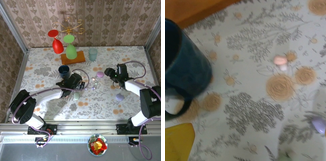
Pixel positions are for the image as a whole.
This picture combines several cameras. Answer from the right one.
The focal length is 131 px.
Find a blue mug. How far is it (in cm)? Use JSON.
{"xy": [172, 64], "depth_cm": 12.9}
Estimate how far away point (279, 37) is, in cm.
22.4
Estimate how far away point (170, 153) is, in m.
0.072
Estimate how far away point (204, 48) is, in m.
0.236
